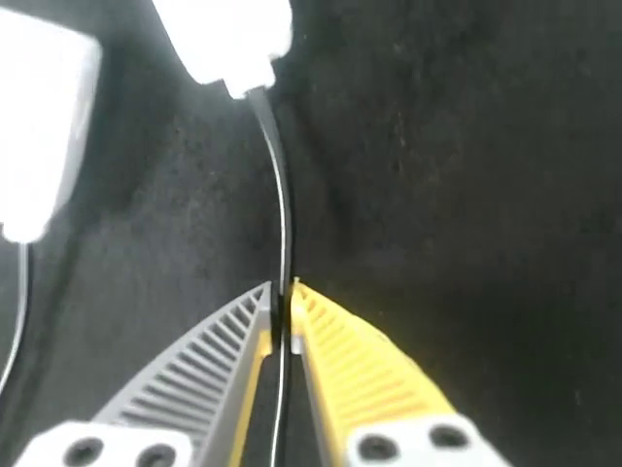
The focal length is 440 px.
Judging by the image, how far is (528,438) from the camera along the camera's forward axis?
0.473 feet

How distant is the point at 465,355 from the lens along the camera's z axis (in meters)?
0.138

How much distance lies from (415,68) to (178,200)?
7.7 cm

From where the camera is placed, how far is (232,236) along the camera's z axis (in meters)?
0.132

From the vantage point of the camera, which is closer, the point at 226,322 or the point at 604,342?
the point at 226,322

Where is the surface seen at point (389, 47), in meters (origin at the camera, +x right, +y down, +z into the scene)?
(0.024, -0.049, 0.119)

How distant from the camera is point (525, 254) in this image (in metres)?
0.130

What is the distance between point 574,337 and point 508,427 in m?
0.036

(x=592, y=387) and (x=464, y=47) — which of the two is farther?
(x=592, y=387)

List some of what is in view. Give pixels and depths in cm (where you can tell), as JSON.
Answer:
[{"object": "thin black cord", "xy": [284, 223]}, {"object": "white connector", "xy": [228, 34], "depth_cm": 10.6}]

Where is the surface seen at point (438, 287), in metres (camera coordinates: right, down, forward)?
(0.042, 0.018, 0.133)

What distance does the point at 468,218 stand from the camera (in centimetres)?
12.8

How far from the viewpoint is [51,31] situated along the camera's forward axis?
0.313 ft

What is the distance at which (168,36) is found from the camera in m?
0.120

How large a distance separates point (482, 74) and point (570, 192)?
1.66 inches

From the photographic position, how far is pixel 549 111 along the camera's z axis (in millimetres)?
121

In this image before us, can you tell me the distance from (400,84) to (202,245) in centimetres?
7.3
